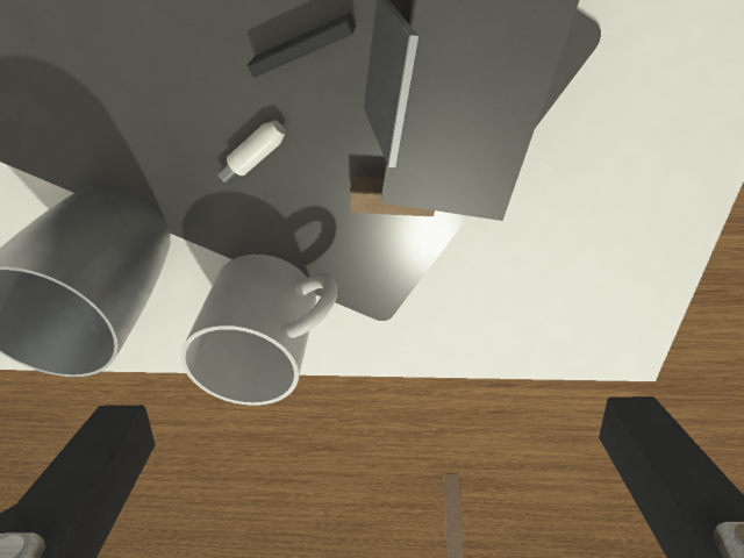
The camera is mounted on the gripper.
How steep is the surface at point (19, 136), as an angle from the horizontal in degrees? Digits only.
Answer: 0
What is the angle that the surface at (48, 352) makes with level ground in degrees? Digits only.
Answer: 90
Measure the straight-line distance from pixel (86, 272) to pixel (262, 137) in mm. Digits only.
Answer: 124
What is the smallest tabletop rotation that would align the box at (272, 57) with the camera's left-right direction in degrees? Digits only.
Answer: 23
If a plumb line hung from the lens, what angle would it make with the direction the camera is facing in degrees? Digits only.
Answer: 39
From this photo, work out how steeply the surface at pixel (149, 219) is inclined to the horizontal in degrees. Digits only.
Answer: 82
